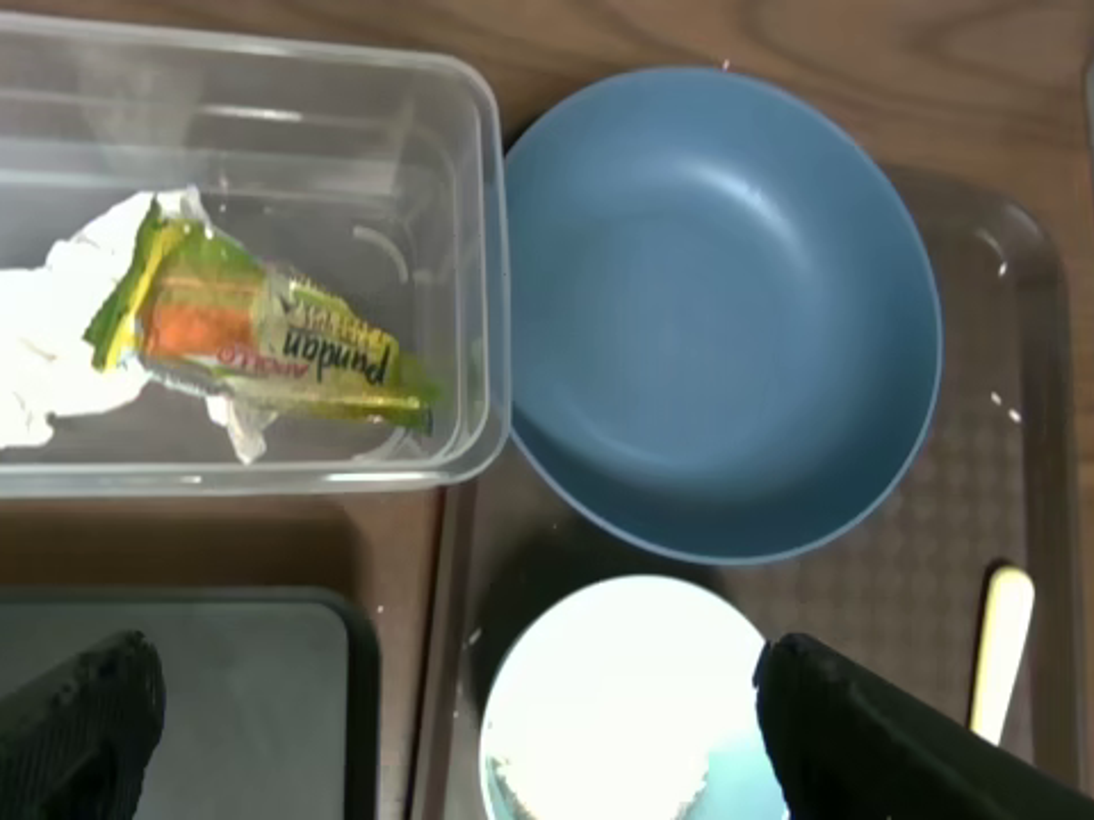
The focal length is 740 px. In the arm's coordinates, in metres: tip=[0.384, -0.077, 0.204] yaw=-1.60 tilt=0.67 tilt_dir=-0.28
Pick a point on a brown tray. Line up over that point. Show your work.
Brown tray: pixel (876, 593)
Where the gripper would land: (354, 589)
Error right in the picture ~ 0.236 m
Error up in the picture ~ -0.001 m
Picture right, in the arm's axes = (cos(yaw), sin(yaw)) = (cos(-1.60), sin(-1.60)) = (-0.029, -1.000)
Picture up, in the arm's axes = (-sin(yaw), cos(yaw)) = (1.000, -0.029)
Move = error right * picture right + error up * picture up = 0.236 * (-0.029, -1.000) + (-0.001) * (1.000, -0.029) = (-0.008, -0.236) m
New position = tip + move = (0.384, -0.077) + (-0.008, -0.236) = (0.376, -0.313) m
Length of the move = sqrt((-0.008)**2 + (-0.236)**2) = 0.236 m
Lined up already (within 0.02 m)? 0.236 >= 0.02, so no
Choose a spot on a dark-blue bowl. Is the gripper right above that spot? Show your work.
Dark-blue bowl: pixel (723, 281)
Where the gripper would land: (354, 589)
Error right in the picture ~ 0.166 m
Error up in the picture ~ 0.142 m
Picture right, in the arm's axes = (cos(yaw), sin(yaw)) = (cos(-1.60), sin(-1.60)) = (-0.029, -1.000)
Picture up, in the arm's axes = (-sin(yaw), cos(yaw)) = (1.000, -0.029)
Move = error right * picture right + error up * picture up = 0.166 * (-0.029, -1.000) + 0.142 * (1.000, -0.029) = (0.137, -0.170) m
New position = tip + move = (0.384, -0.077) + (0.137, -0.170) = (0.521, -0.247) m
Length of the move = sqrt(0.137**2 + (-0.170)**2) = 0.218 m
Lined up (within 0.02 m)? 0.218 >= 0.02, so no
